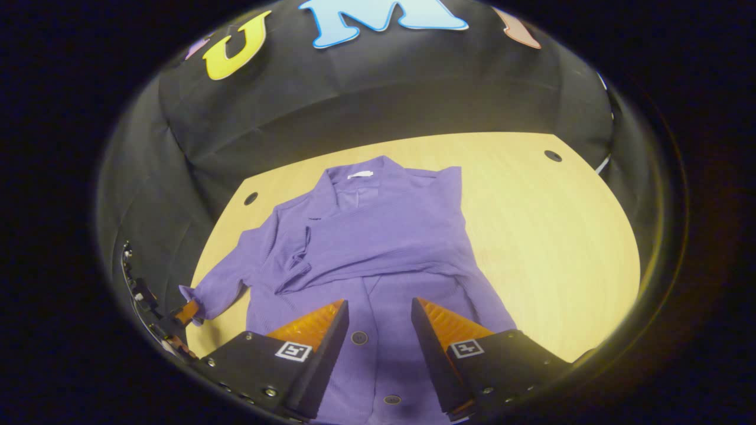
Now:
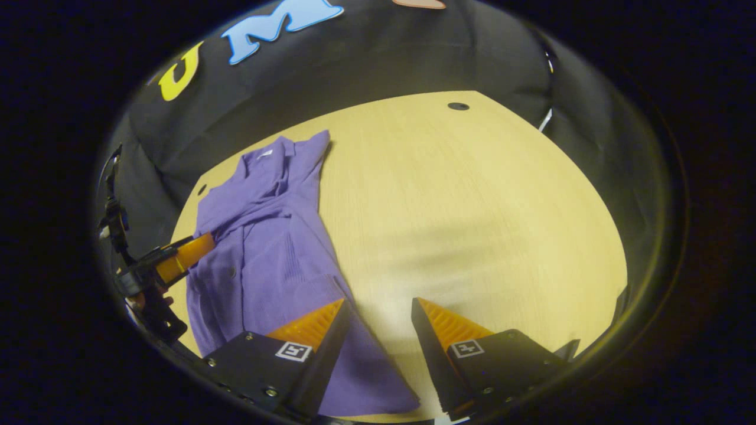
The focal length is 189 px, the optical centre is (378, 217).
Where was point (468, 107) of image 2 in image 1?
[560, 159]
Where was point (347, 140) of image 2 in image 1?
[476, 180]
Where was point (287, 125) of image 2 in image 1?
[375, 140]
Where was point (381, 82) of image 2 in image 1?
[485, 114]
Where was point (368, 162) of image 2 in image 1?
[512, 213]
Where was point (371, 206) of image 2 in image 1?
[531, 265]
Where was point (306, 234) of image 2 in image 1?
[492, 299]
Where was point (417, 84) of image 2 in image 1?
[514, 121]
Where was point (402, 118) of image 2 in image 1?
[518, 163]
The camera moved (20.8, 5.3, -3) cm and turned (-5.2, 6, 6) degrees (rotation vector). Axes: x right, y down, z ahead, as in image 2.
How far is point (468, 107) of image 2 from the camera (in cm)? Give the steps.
In image 1: (560, 159)
Lens distortion: too large to triangulate
Depth: about 35.3 cm
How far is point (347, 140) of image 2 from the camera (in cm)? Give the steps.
In image 1: (476, 180)
Lens distortion: too large to triangulate
Depth: about 36.3 cm
